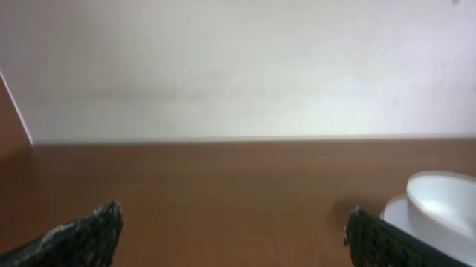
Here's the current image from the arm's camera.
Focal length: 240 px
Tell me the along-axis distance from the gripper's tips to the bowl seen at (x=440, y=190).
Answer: 188 millimetres
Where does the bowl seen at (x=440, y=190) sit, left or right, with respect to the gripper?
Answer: Right
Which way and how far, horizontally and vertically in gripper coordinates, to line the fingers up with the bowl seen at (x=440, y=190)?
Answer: 276 millimetres right / 140 millimetres down
